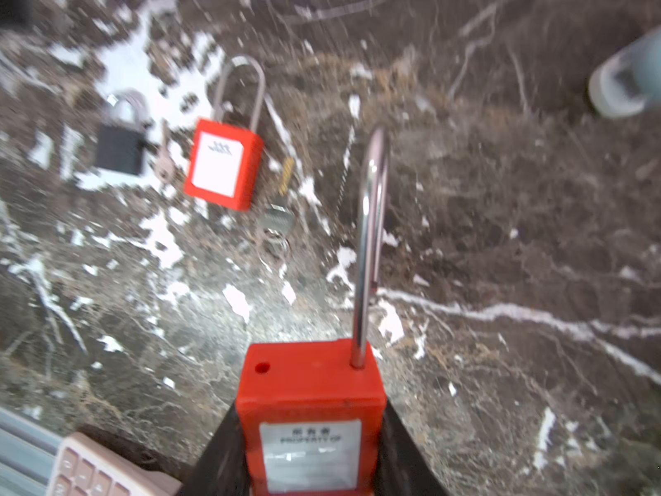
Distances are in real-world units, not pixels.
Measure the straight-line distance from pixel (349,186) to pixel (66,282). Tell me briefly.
About 22.8 cm.
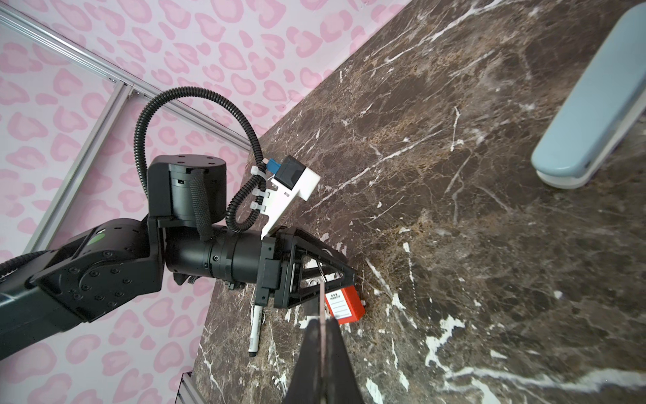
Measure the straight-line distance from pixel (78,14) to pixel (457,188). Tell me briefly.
About 88.8 cm.
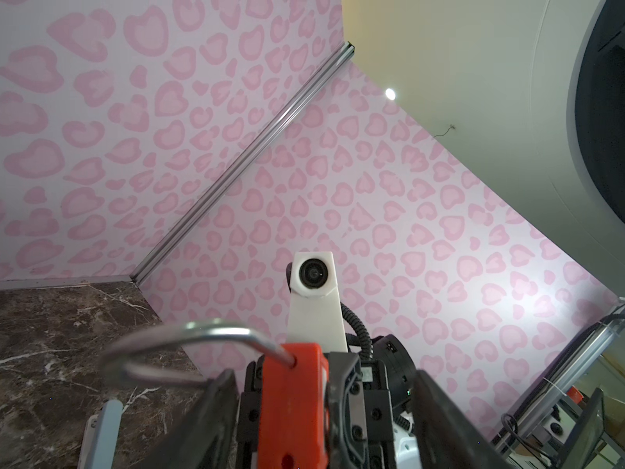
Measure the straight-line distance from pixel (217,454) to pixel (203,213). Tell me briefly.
About 84.4 cm.
